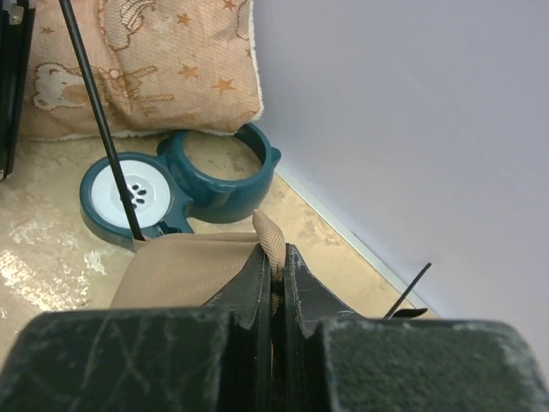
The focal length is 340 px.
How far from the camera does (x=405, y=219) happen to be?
50.9cm

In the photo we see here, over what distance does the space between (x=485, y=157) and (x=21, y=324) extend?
537mm

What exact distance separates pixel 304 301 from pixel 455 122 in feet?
1.250

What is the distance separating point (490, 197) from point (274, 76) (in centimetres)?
33.1

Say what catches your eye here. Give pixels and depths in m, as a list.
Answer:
- tent (184, 271): 0.177 m

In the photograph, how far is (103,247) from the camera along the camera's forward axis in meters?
0.403

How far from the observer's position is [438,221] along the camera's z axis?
0.478m

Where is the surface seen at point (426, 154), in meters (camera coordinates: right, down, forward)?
(0.186, -0.073, 0.429)

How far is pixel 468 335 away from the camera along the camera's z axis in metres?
0.032

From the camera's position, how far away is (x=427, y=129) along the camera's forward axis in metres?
0.409

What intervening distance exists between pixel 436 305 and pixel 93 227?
21.38 inches

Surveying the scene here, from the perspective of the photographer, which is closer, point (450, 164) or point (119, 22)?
point (119, 22)

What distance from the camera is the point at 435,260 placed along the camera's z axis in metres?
0.523

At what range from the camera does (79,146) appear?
17.32 inches

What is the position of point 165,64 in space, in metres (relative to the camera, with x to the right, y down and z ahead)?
(-0.129, -0.163, 0.373)

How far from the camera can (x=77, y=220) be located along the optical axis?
40.4 cm

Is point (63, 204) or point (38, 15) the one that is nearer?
point (38, 15)

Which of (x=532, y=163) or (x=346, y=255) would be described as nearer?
(x=532, y=163)
